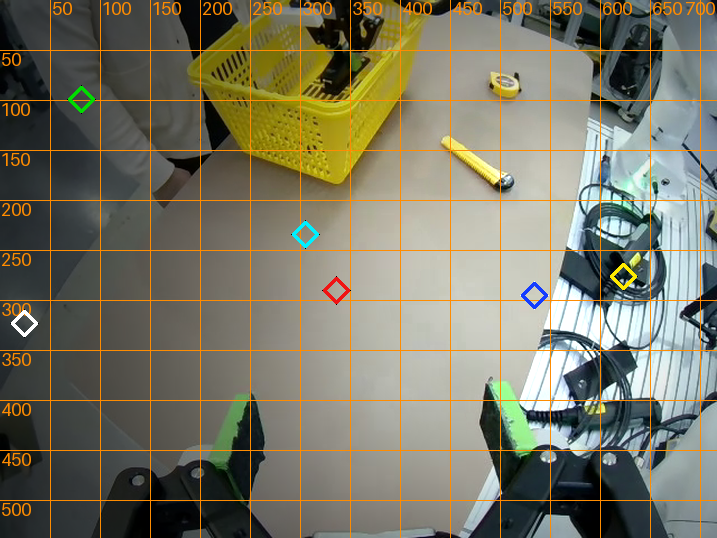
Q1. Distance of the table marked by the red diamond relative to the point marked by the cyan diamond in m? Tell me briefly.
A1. Close to 0.100 metres.

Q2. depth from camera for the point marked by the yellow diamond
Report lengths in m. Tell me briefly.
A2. 0.658 metres, roughly.

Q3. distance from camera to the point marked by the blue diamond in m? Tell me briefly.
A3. Roughly 0.529 metres.

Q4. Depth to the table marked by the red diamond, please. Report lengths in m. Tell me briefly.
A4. The table marked by the red diamond sits about 0.537 metres away.

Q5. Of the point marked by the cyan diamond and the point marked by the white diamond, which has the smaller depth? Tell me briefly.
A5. That would be the point marked by the cyan diamond.

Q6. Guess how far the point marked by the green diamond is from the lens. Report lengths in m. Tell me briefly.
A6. It's about 0.491 metres away.

